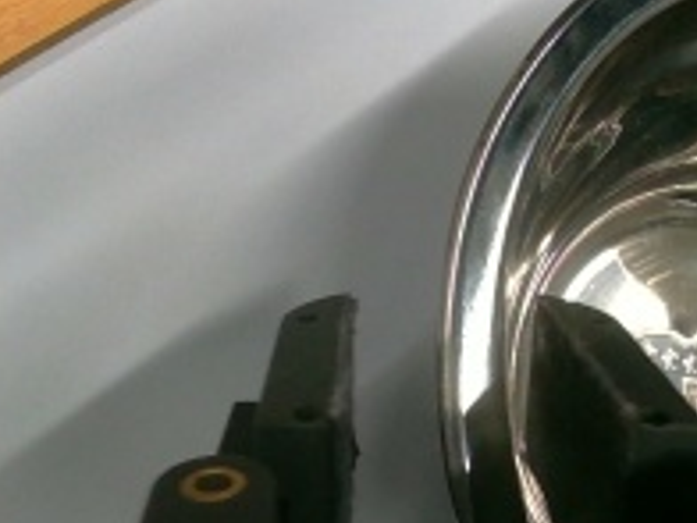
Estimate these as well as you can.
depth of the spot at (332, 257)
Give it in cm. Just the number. 13.5
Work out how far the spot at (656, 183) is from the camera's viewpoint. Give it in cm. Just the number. 13.8
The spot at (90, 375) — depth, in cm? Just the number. 12.2
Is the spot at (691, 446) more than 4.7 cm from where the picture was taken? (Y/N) Y
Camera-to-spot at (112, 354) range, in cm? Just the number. 12.3
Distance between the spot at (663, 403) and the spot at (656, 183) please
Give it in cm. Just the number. 7.6
